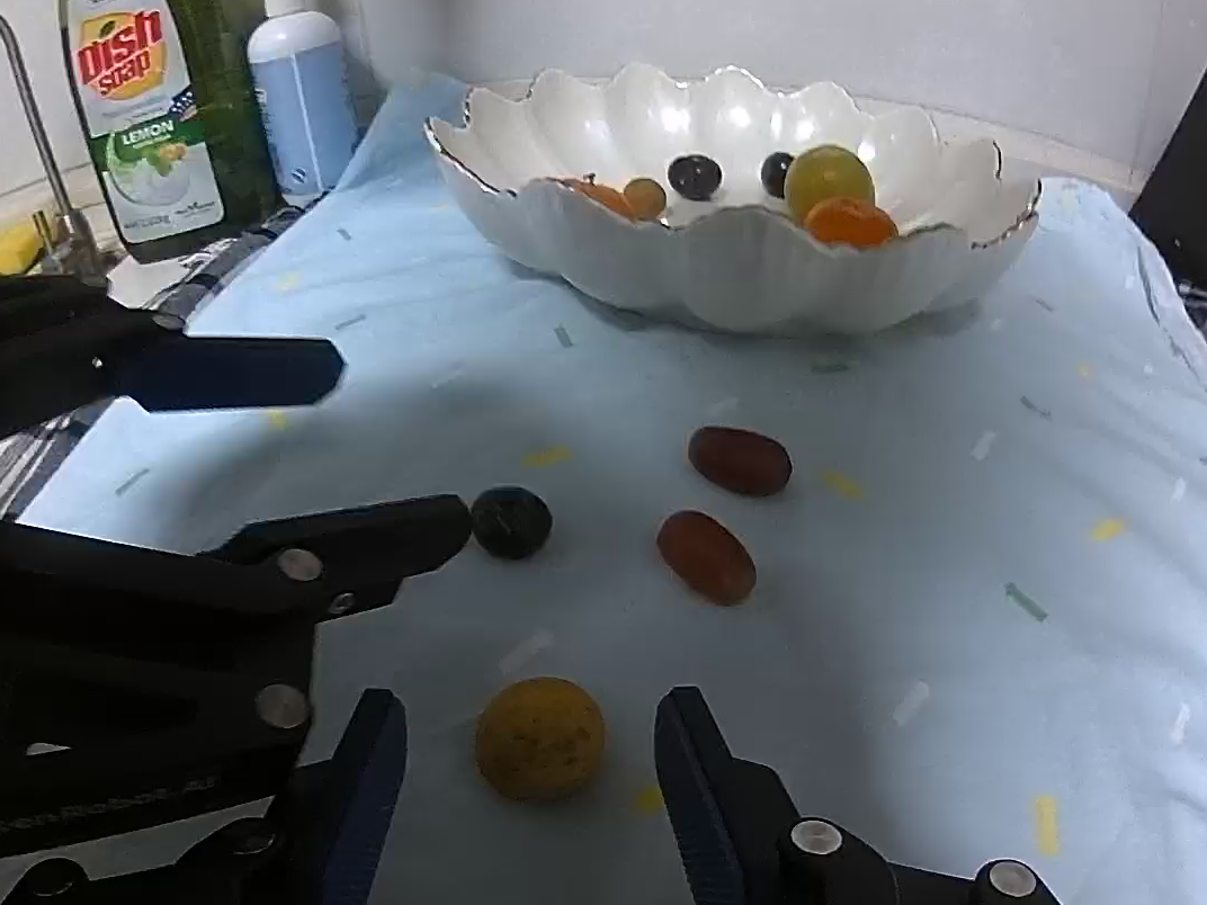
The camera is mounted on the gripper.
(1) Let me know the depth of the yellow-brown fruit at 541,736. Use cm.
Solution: 13.2 centimeters.
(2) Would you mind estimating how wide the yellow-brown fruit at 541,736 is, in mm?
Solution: 27 millimeters.
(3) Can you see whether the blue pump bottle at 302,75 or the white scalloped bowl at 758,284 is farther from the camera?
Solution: The blue pump bottle.
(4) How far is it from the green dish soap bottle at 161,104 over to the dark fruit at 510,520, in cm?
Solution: 35.0 centimeters.
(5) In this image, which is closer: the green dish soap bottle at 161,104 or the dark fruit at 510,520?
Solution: The dark fruit.
